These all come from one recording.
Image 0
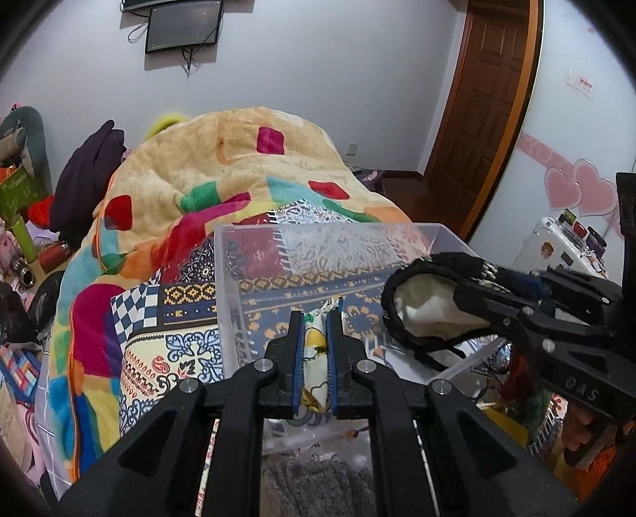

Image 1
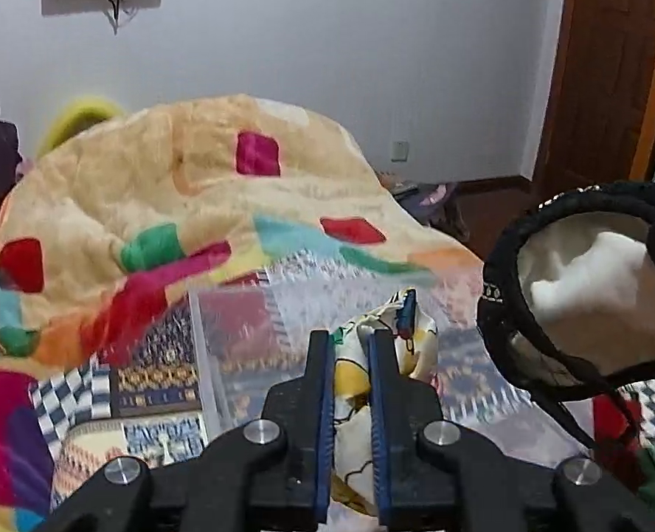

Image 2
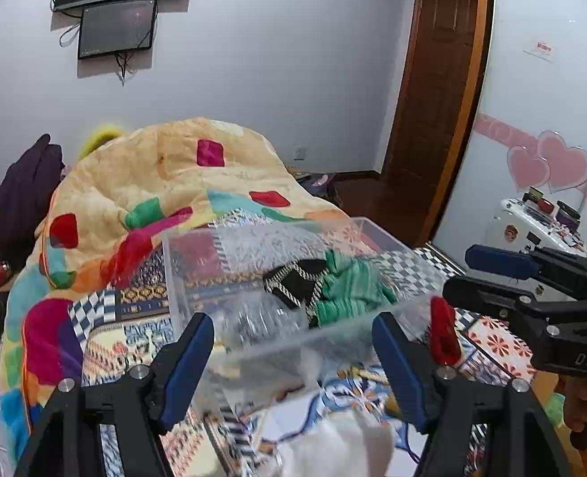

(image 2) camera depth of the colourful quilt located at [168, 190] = 60.3 centimetres
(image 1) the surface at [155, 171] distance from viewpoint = 71.9 centimetres
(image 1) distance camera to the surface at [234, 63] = 147.9 centimetres
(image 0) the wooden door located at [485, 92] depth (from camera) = 125.8 centimetres
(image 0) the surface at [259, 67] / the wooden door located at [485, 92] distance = 168.6 centimetres
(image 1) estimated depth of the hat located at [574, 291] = 15.5 centimetres
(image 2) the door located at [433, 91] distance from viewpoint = 169.2 centimetres
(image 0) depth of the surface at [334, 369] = 8.1 centimetres
